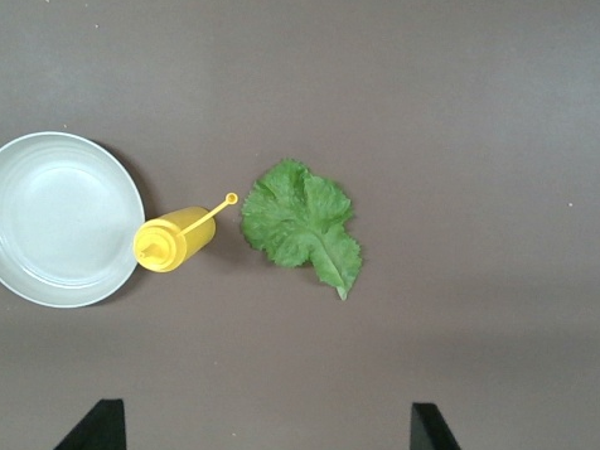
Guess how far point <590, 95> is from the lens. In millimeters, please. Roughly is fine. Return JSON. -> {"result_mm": 536}
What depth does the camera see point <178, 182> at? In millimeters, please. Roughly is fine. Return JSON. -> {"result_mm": 559}
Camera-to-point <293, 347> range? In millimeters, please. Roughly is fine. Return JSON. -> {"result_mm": 583}
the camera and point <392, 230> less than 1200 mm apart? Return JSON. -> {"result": true}
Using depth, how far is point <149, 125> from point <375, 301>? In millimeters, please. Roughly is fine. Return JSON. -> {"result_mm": 328}
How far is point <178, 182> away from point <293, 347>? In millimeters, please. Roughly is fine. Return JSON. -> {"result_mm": 236}
